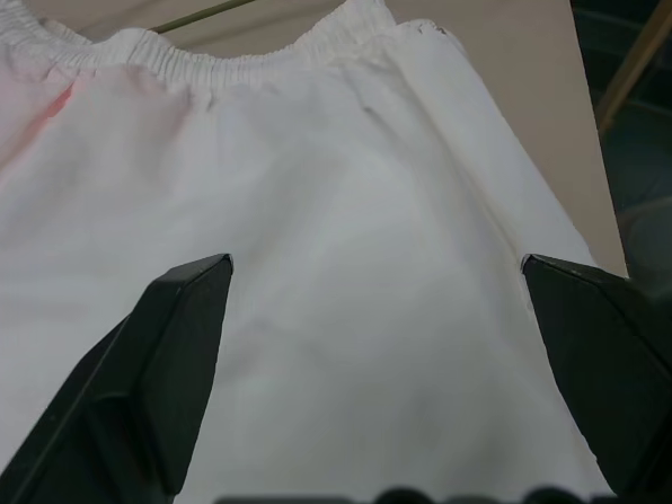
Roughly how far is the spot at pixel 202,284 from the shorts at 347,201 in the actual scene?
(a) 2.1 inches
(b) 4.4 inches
(b) 4.4 inches

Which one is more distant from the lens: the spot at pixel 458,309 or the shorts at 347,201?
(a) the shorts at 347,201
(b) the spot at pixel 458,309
(a) the shorts at 347,201

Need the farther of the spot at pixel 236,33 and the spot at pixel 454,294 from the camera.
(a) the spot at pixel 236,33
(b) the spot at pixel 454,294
(a) the spot at pixel 236,33

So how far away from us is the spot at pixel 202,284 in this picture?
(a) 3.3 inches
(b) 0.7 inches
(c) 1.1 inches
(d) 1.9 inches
(a) 3.3 inches

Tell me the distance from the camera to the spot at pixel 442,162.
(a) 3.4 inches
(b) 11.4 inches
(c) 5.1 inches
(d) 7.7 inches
(d) 7.7 inches

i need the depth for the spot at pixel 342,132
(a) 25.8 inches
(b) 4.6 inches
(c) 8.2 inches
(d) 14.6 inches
(c) 8.2 inches

